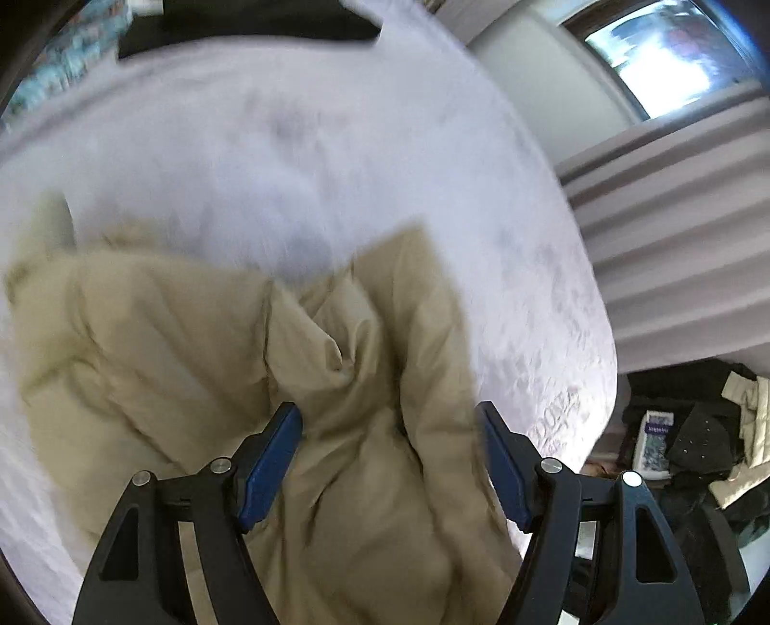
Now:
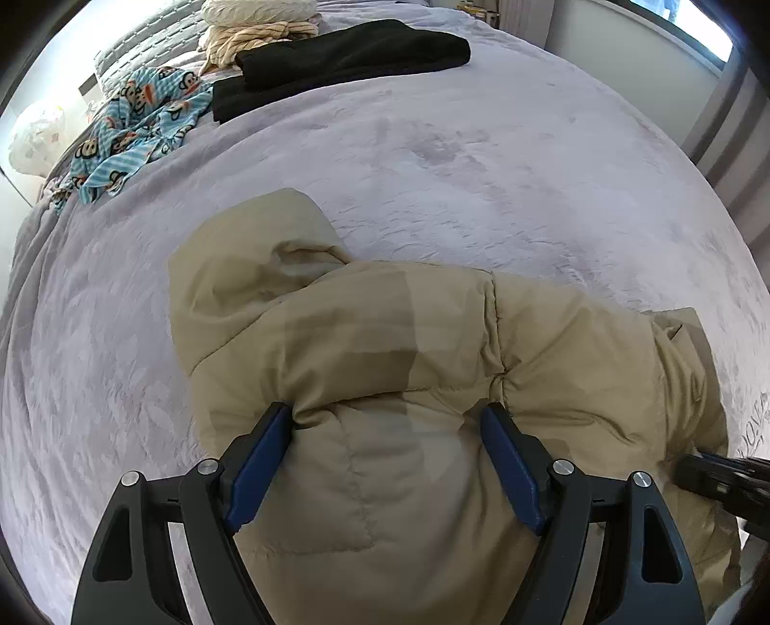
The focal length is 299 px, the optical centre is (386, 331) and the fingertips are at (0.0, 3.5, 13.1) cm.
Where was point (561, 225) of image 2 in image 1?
[377, 217]
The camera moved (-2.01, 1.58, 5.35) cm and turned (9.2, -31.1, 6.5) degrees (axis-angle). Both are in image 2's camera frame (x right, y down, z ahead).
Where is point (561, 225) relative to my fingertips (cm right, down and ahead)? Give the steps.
Match in image 1: (377, 217)
Lens distortion: too large to triangulate
Estimated depth ≈ 23.1 cm
Right of the camera ≈ 16.4 cm
Down from the camera ≈ -9.9 cm
From the fingertips = (right, down, depth) − fingertips = (16.4, -9.9, 23.1) − (0.0, 3.5, 13.1) = (16.4, -13.4, 10.0) cm
Is that point where the fingertips would close? no
